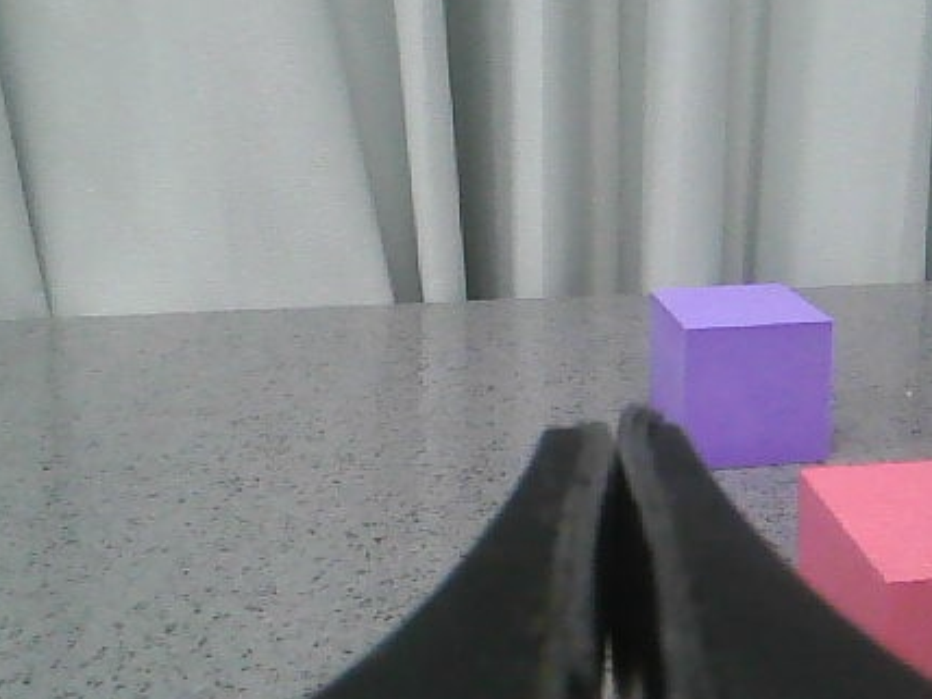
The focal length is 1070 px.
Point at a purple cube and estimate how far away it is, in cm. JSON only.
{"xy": [741, 351], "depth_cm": 41.6}
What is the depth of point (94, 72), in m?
0.62
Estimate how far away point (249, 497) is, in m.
0.40
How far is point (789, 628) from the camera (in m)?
0.07
